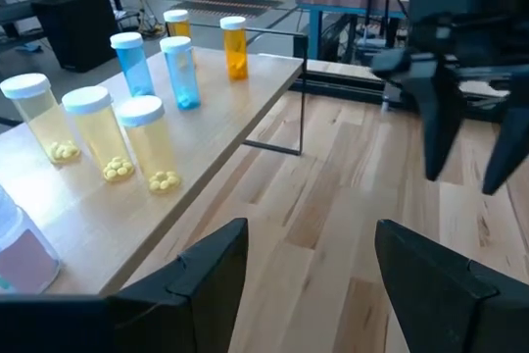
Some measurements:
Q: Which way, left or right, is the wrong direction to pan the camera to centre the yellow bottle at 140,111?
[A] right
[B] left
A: A
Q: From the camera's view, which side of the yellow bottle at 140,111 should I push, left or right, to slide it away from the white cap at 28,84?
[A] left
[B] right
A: A
